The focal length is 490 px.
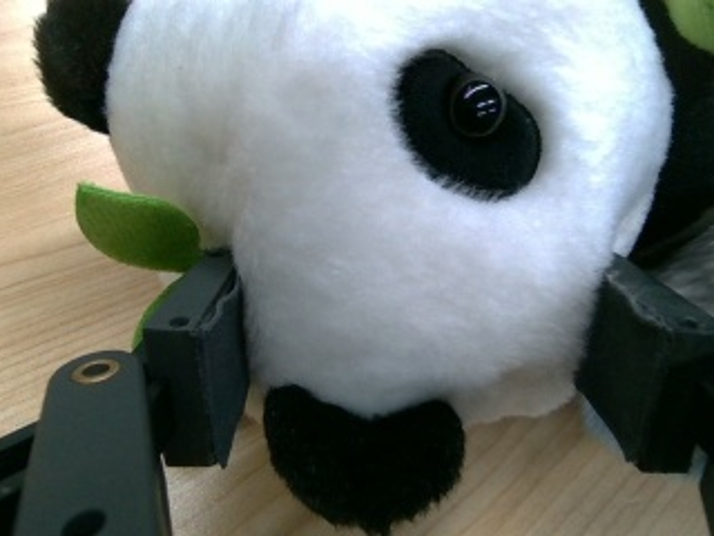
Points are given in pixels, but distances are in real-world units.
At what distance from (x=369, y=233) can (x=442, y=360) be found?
0.024 meters

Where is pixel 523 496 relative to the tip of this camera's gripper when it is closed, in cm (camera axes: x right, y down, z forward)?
(3.6, 6.2, 2.2)

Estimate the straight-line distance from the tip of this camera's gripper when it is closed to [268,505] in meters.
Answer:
0.065

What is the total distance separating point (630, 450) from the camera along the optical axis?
73 mm

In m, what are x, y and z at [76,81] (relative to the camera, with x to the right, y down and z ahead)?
(-0.056, -0.038, 0.097)

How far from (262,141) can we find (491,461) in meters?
0.108

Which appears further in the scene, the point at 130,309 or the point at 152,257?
the point at 130,309

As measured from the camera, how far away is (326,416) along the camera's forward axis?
8.0 cm

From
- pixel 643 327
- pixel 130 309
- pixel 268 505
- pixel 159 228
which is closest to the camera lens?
pixel 643 327

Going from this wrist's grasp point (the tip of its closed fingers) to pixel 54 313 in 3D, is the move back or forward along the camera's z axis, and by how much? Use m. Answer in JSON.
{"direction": "forward", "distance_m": 0.025}

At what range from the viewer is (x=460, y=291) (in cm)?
8.4

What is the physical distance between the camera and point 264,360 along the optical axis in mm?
84

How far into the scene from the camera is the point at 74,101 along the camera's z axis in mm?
95

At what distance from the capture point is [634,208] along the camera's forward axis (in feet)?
0.306

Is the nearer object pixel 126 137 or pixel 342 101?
pixel 342 101

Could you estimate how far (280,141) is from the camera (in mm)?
84

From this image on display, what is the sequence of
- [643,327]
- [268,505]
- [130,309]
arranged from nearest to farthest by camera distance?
[643,327], [268,505], [130,309]

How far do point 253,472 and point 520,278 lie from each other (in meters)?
0.084

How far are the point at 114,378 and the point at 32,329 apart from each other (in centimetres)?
8.8

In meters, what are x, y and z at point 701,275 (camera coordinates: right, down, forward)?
(0.077, 0.002, 0.107)

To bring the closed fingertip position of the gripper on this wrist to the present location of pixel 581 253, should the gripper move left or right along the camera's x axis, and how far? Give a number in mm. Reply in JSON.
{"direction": "right", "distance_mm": 25}

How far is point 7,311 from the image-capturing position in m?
0.134

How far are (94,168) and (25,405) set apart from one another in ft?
0.279

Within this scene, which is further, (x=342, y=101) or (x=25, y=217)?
(x=25, y=217)

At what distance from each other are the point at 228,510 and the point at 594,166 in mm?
111

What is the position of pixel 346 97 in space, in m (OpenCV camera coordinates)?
(-0.002, -0.028, 0.080)

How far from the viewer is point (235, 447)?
4.93 inches
